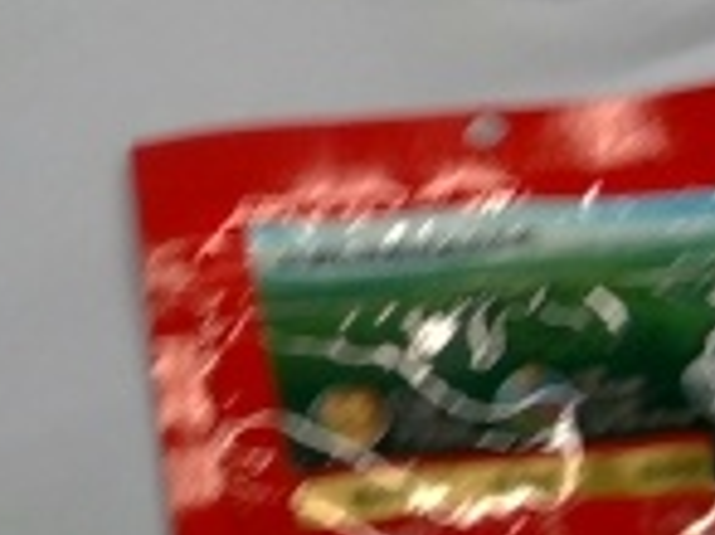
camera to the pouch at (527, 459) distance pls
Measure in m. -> Looking through the camera, the pouch at (527, 459) is about 0.198 meters away.
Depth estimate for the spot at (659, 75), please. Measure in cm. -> The camera is separated from the spot at (659, 75) by 28.0 centimeters.
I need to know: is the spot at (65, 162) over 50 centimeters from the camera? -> No.
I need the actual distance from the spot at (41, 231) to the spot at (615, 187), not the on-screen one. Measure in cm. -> The spot at (41, 231) and the spot at (615, 187) are 12.6 centimeters apart.
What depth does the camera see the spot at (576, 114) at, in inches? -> The spot at (576, 114) sits 10.1 inches from the camera.
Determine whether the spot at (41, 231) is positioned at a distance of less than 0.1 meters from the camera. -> No.
